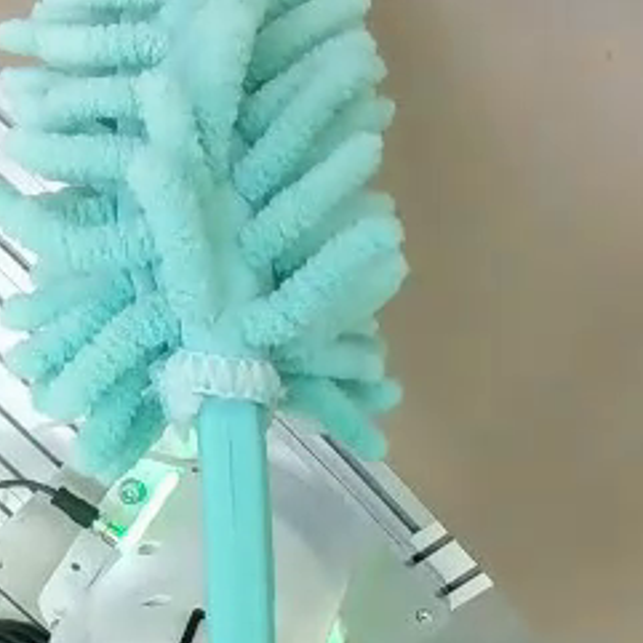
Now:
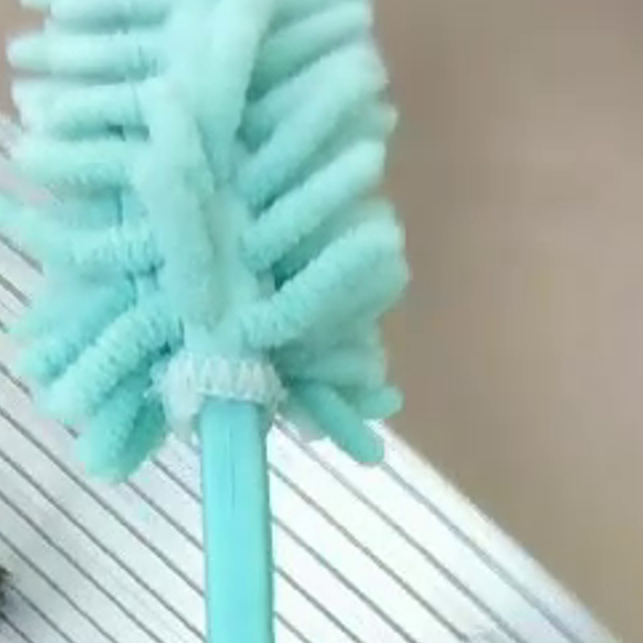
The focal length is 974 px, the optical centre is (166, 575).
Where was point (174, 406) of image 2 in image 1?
moved
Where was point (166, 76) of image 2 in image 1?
moved
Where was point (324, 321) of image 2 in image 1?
moved
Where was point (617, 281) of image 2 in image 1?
out of view
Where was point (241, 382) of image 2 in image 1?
moved
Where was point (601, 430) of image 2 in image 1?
hidden
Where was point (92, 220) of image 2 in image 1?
moved
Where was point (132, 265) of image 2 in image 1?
moved
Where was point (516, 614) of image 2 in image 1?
hidden
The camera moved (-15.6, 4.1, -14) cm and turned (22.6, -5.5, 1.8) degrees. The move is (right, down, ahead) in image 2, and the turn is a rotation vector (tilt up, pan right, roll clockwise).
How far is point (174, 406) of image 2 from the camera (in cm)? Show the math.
In image 1: it moved, so can't triangulate
Estimated depth: about 13.2 cm
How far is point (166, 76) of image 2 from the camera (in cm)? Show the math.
In image 1: it moved, so can't triangulate
Estimated depth: about 12.3 cm
